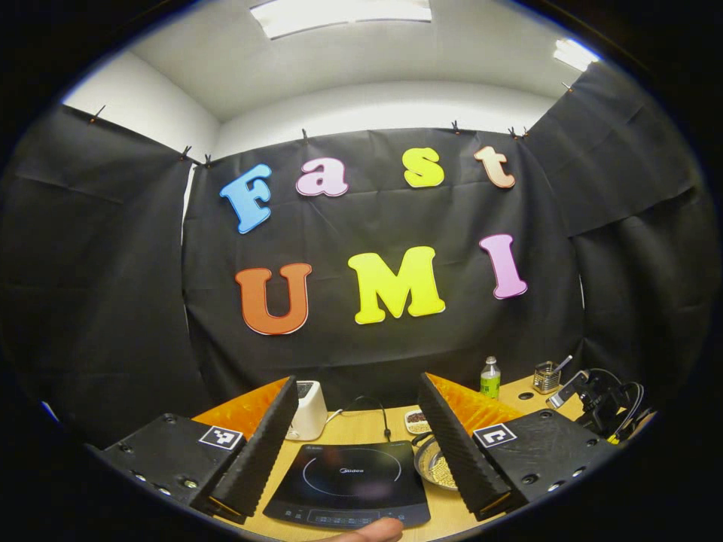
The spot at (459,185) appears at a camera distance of 98.0cm.
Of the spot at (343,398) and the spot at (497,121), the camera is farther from the spot at (497,121).
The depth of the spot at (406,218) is 95.3cm.
